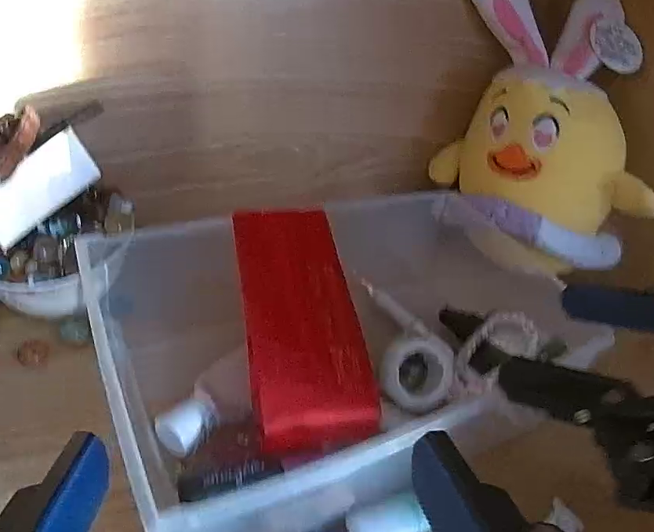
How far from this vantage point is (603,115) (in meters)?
0.333

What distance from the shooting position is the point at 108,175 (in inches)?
12.51

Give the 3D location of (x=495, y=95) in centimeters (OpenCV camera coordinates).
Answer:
(14.8, -14.7, 38.0)

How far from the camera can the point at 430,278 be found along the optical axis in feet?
1.218

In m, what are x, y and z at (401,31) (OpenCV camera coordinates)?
(0.066, -0.193, 0.364)

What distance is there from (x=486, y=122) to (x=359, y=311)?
0.200m

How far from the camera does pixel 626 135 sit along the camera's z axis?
37.6 cm

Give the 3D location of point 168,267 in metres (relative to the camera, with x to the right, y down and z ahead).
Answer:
(-0.088, 0.000, 0.258)

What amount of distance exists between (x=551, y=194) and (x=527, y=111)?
0.069 metres

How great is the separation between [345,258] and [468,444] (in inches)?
5.93

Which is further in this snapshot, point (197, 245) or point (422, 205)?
point (422, 205)

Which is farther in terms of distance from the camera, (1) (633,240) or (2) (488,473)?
(1) (633,240)

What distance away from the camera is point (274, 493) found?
139mm

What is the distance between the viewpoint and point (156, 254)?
250 mm

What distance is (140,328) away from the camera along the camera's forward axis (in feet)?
0.889

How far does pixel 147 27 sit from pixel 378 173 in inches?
9.51

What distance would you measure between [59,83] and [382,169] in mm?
283

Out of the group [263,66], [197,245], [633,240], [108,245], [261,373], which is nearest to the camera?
[261,373]

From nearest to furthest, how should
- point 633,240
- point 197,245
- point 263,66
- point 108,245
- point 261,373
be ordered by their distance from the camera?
point 261,373 → point 108,245 → point 197,245 → point 263,66 → point 633,240

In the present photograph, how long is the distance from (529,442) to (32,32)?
0.401m

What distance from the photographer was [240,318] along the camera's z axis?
0.997 ft

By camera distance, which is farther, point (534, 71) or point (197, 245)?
point (534, 71)

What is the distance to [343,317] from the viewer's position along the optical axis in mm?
236
